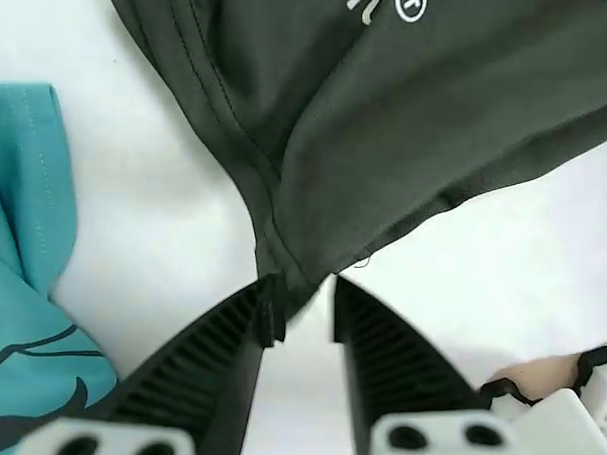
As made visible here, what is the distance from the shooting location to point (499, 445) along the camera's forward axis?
2.89 inches

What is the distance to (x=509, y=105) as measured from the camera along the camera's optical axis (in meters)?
0.165

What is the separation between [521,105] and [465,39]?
31 mm

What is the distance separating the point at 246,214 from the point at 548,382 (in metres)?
0.194

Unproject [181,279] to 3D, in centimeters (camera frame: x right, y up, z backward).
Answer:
(-5.9, -2.5, -22.2)

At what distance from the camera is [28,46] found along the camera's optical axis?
0.175m

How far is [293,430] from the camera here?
0.264m

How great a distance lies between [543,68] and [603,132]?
4.5cm

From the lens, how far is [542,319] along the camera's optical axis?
9.20 inches

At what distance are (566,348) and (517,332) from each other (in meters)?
0.030

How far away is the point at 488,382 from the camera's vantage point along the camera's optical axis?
9.93 inches

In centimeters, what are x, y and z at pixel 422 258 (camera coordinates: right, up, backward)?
(5.7, -1.5, -21.9)

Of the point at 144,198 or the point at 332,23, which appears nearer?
the point at 332,23

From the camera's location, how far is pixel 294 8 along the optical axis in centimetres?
16.6

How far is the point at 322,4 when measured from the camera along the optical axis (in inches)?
6.55

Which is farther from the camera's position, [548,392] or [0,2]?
[548,392]

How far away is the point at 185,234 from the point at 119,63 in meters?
0.076

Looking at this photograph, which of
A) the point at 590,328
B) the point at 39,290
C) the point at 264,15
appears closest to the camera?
the point at 264,15

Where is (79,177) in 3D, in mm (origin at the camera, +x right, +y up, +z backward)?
(-96, 21, -198)

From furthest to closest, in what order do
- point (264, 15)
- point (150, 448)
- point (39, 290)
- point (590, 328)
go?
point (590, 328) > point (39, 290) > point (264, 15) > point (150, 448)

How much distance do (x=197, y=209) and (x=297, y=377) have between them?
10.8 cm

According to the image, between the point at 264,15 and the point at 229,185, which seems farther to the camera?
the point at 229,185

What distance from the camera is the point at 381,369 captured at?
0.093 meters
